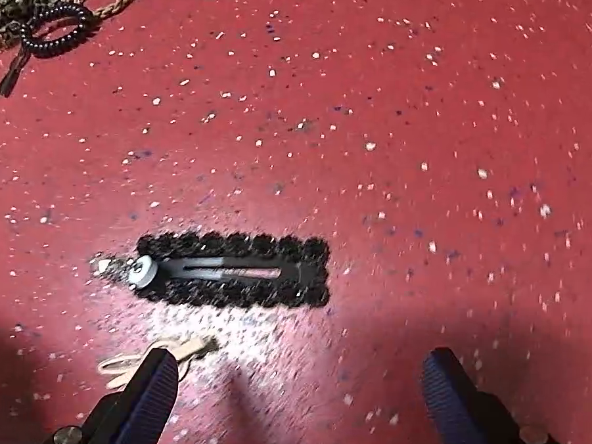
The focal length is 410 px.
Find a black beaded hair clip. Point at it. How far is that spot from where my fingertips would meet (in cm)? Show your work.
Where the fingertips would meet: pixel (301, 362), depth ≈ 12.9 cm
Black beaded hair clip: pixel (212, 268), depth ≈ 15.8 cm
Ahead = object depth − fingertip depth = 15.8 − 12.9 = 2.9 cm
Right of the fingertips ≈ -3.5 cm
Down from the fingertips ≈ -2.9 cm
Distance = √(ahead² + right² + down²) = √(2.9² + (-3.5)² + (-2.9)²) = 5.4 cm
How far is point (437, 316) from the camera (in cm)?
15.1
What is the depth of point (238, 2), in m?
0.206
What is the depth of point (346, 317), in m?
0.154
